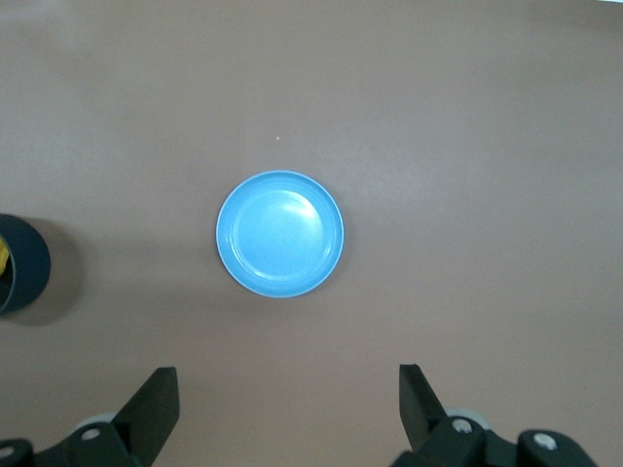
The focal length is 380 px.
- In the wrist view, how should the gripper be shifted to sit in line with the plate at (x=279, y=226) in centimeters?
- Left by 3.9cm and up by 2.3cm.
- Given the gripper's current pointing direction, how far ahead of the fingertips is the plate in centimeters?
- 44.3cm.
